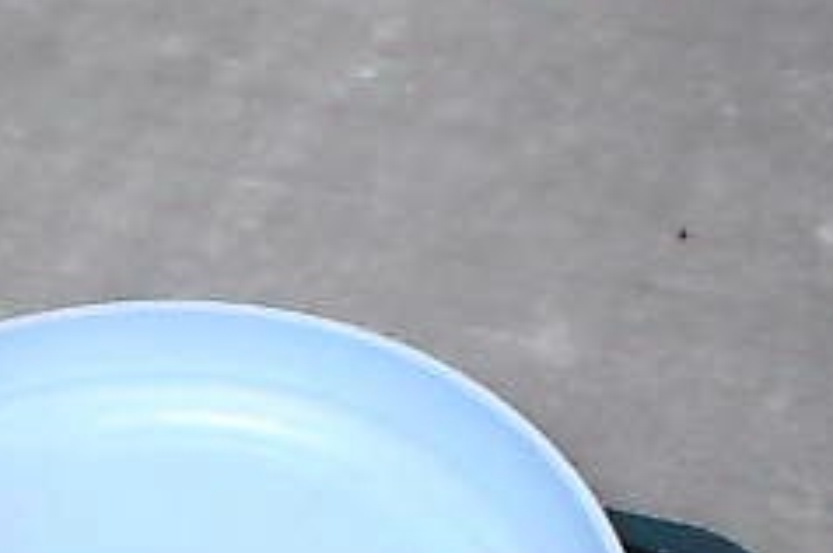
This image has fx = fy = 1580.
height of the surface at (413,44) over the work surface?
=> 0 mm
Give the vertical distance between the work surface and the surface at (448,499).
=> 16 mm
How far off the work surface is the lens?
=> 258 mm
